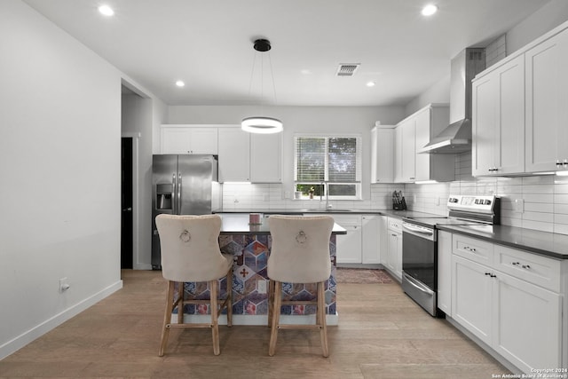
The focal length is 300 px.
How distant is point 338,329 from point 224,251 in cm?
127

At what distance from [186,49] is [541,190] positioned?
3.65m

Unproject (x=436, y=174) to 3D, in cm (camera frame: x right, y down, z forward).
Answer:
(194, -19, 384)

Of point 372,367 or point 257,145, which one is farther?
point 257,145

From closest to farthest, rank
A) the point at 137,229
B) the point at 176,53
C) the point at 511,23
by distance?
the point at 511,23 → the point at 176,53 → the point at 137,229

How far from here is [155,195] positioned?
467 centimetres

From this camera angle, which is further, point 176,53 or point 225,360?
point 176,53

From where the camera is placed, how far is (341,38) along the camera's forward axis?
3043 mm

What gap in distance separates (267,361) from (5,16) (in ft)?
10.8

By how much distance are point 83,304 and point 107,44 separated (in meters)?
2.76

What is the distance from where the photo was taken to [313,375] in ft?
6.77

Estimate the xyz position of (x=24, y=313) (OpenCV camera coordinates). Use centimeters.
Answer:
(-213, 102, 247)

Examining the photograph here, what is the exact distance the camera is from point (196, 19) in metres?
2.72

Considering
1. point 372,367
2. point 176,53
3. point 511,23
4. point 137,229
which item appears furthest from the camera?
point 137,229

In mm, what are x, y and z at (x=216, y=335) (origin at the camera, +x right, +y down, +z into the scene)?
(-516, 1128, 2322)

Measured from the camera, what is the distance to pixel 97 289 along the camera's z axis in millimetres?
3410

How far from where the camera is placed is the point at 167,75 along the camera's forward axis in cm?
406

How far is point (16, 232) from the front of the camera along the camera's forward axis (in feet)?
7.86

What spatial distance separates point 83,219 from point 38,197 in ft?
2.04

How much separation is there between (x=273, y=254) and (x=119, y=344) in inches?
59.2

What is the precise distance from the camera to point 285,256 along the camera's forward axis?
2.28 meters

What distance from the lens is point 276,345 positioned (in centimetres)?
246

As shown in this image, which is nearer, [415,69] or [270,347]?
[270,347]
